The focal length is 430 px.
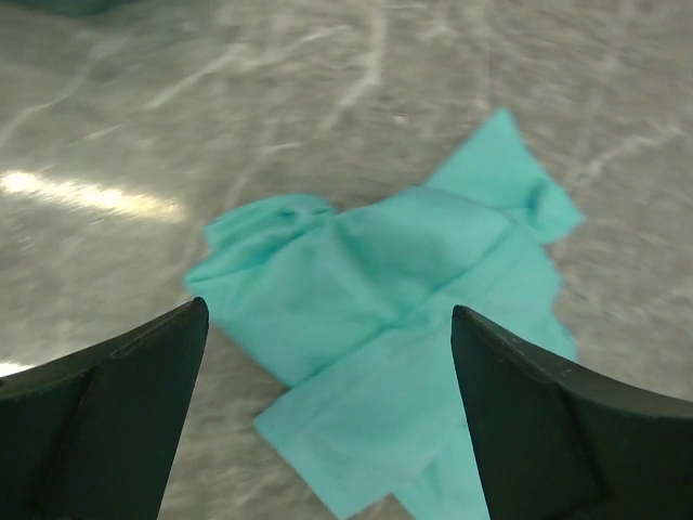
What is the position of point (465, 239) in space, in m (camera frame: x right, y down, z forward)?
(0.088, -0.017, 0.310)

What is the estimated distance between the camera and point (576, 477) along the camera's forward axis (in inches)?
2.71

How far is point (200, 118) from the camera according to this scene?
0.303m

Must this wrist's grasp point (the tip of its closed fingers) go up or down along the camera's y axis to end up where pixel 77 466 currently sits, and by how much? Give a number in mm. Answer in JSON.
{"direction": "down", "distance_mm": 21}

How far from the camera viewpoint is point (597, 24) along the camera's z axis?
1.459 ft

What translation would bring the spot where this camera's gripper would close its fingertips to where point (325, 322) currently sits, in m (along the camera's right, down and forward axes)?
(-0.009, 0.028, 0.177)

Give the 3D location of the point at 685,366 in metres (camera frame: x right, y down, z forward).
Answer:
(0.401, 0.122, 0.493)

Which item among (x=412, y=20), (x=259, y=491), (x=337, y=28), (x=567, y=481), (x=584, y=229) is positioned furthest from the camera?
(x=584, y=229)

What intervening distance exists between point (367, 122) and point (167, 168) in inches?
6.34

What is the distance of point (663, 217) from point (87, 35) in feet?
1.909

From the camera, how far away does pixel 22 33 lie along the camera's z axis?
266 mm

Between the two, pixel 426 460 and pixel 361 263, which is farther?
pixel 426 460

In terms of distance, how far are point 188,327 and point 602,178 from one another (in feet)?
1.521

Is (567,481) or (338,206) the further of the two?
(338,206)

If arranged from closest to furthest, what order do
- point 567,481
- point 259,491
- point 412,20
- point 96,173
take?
1. point 567,481
2. point 96,173
3. point 259,491
4. point 412,20

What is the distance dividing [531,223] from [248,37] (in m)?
0.280

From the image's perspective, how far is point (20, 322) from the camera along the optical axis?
0.869ft

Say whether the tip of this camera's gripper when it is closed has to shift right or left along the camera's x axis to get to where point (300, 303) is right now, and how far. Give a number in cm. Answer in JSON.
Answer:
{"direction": "left", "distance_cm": 2.7}

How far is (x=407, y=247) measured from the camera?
304 millimetres

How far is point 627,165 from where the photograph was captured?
0.460 m

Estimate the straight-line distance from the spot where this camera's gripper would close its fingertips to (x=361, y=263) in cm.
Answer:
16.5

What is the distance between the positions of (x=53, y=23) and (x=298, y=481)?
36.4cm

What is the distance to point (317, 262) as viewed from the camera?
0.307 m

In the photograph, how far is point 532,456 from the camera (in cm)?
8.5

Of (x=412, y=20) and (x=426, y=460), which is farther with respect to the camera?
(x=412, y=20)

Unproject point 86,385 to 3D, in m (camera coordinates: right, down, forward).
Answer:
(-0.050, 0.024, 0.081)

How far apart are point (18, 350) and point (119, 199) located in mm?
113
